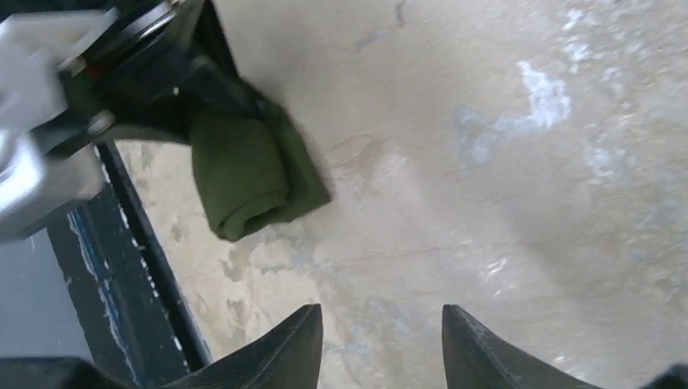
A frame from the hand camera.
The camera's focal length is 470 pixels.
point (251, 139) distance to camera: 0.269 m
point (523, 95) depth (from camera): 0.208 m
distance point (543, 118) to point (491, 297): 0.088 m
